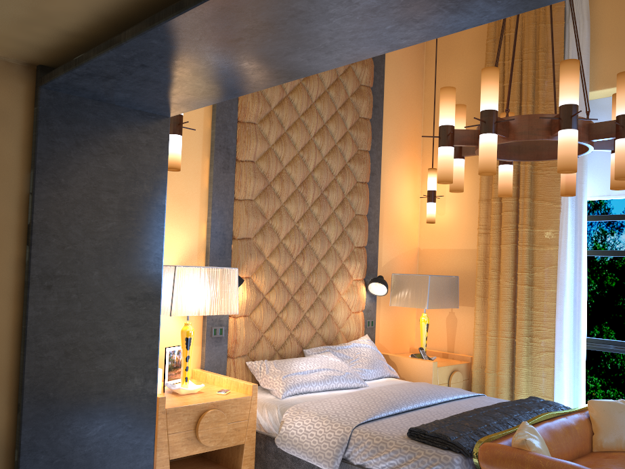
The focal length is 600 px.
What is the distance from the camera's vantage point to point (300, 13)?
1.59m

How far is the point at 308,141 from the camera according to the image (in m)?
5.01

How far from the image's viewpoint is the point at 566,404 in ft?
15.9

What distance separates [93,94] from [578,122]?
2339 millimetres

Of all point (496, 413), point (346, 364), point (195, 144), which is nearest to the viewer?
point (496, 413)

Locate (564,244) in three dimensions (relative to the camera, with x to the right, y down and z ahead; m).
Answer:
(2.06, 0.08, 4.94)

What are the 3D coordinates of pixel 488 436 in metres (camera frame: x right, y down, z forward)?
(0.91, 1.05, 3.09)

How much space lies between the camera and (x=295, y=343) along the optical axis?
484 cm

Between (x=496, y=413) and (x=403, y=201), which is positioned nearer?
(x=496, y=413)

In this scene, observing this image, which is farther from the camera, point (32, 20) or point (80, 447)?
point (80, 447)

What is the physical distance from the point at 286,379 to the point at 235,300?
810 mm

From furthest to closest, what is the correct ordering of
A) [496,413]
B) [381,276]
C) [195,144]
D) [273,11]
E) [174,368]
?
[381,276] → [195,144] → [174,368] → [496,413] → [273,11]

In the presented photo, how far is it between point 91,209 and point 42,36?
716 mm

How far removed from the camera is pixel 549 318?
5.00 metres

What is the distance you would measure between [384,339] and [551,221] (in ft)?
6.11

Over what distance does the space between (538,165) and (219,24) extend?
409 cm

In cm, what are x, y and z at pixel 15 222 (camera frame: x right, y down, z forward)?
(-115, -5, 231)

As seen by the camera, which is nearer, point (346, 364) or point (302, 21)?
point (302, 21)

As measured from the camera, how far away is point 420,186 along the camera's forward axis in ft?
20.3

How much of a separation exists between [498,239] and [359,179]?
4.36 ft

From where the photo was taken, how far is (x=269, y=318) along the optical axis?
15.2 ft

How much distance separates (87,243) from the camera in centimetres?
247

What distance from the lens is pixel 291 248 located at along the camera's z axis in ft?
15.8
